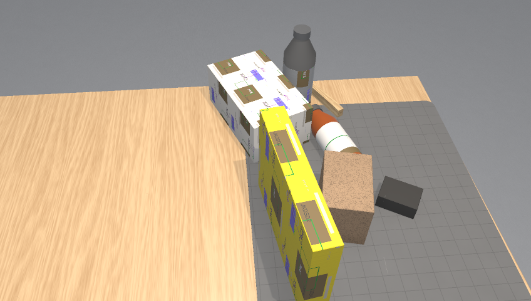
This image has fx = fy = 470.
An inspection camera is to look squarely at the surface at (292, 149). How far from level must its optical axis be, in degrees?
90
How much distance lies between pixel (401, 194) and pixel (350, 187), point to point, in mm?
115
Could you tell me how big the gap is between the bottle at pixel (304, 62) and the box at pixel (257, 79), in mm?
5
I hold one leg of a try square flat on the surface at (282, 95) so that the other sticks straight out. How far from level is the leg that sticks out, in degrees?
90
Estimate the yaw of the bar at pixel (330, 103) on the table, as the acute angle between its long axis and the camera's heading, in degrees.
35
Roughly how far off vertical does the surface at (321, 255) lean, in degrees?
0
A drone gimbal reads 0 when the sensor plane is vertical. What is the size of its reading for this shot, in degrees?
47
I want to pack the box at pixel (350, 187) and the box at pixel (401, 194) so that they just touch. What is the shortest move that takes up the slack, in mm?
19
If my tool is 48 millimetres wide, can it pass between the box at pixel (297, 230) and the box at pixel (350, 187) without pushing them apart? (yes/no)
no
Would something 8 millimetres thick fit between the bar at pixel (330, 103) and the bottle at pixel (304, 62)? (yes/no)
yes
